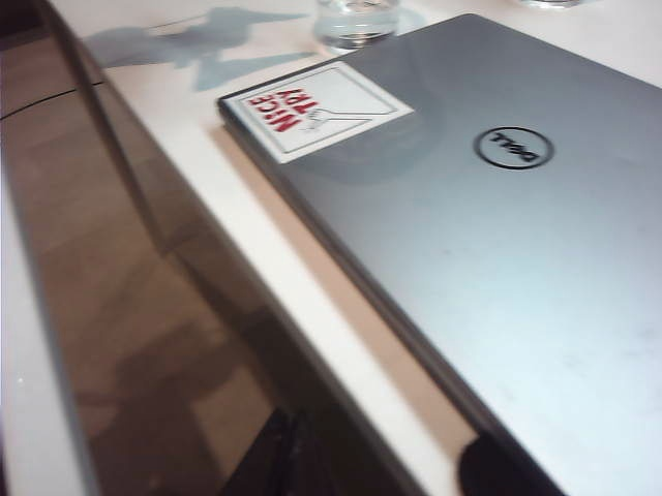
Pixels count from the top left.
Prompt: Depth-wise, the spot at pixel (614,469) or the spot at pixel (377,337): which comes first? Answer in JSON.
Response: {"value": "spot at pixel (614,469)"}

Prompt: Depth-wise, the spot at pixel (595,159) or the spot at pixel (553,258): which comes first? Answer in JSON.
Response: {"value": "spot at pixel (553,258)"}

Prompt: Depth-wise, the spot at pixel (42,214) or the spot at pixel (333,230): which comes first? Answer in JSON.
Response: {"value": "spot at pixel (333,230)"}

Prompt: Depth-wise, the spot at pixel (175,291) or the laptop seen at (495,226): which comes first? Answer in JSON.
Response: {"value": "laptop seen at (495,226)"}

